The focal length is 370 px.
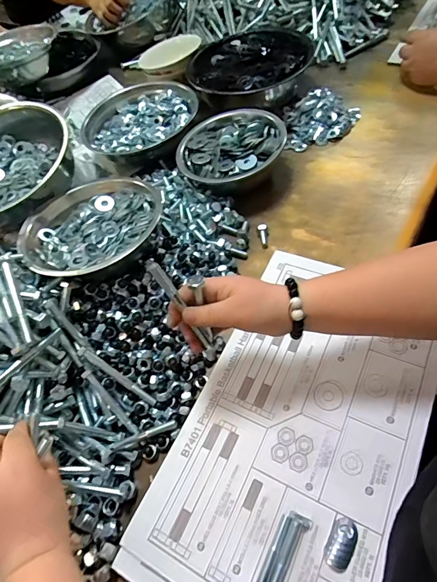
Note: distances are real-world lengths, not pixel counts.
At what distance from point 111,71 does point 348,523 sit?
1.08m

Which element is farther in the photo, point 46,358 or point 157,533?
point 46,358

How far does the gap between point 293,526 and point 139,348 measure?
246 mm

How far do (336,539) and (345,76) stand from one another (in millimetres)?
818

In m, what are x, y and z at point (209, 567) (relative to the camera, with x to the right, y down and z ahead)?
(-0.008, 0.248, 0.332)

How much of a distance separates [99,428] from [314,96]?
0.68 meters

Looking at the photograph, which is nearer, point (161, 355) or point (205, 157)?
point (161, 355)

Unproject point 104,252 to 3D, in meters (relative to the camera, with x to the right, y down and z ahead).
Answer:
(-0.142, -0.048, 0.461)

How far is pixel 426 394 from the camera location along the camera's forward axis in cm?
38.0

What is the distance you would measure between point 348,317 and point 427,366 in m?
0.14

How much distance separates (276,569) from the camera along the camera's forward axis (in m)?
0.32

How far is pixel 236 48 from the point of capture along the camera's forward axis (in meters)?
0.75

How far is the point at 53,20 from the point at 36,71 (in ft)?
1.95

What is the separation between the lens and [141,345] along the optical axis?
1.479ft

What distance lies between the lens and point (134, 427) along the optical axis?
1.366 feet

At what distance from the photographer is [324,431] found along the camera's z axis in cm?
38.0

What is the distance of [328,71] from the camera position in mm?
784

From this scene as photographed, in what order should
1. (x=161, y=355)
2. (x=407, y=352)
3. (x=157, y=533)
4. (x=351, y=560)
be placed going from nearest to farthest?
1. (x=351, y=560)
2. (x=157, y=533)
3. (x=407, y=352)
4. (x=161, y=355)

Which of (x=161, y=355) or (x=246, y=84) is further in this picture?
(x=246, y=84)

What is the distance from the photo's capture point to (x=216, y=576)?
0.33 meters

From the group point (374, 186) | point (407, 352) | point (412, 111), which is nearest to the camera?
point (407, 352)

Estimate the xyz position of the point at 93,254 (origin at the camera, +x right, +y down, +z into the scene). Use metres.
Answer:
(-0.153, -0.044, 0.451)

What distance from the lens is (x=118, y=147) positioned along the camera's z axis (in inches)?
26.38
